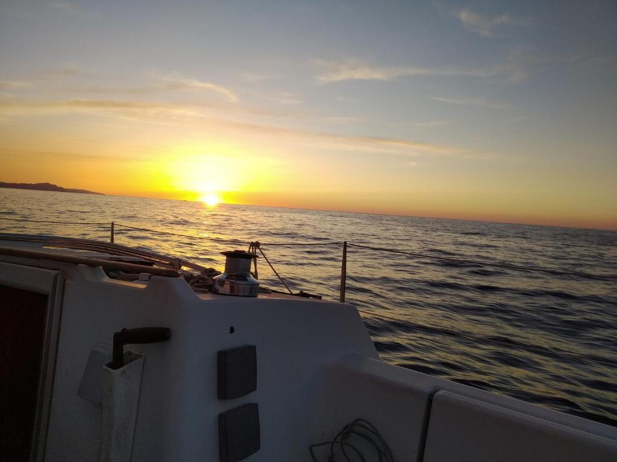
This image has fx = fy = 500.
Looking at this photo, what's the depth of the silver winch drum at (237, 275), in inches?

63.9 inches

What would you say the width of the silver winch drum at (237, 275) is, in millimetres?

145 millimetres

